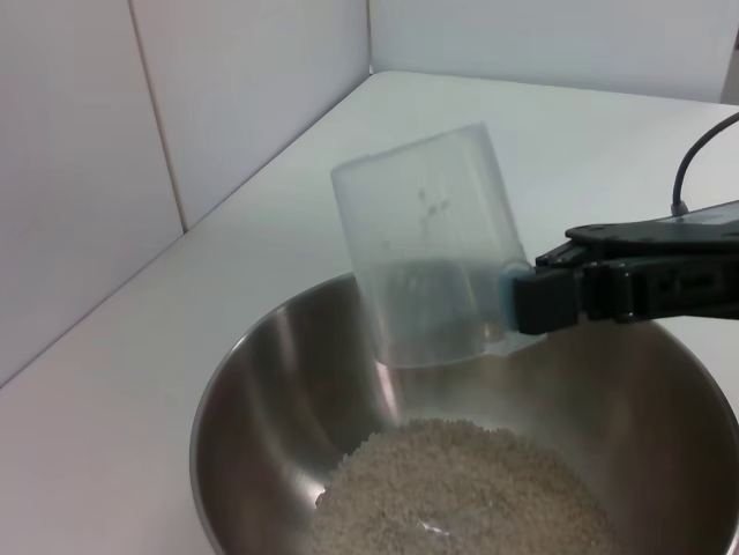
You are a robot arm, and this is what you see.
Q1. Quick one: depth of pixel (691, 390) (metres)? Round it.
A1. 0.31 metres.

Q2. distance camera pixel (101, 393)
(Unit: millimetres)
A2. 439 millimetres.

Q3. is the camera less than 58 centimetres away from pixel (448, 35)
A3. No.

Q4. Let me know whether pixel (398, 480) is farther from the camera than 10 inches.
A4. Yes.

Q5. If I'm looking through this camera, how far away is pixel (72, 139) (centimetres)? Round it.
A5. 46 centimetres.

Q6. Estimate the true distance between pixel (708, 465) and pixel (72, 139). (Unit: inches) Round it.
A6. 16 inches.

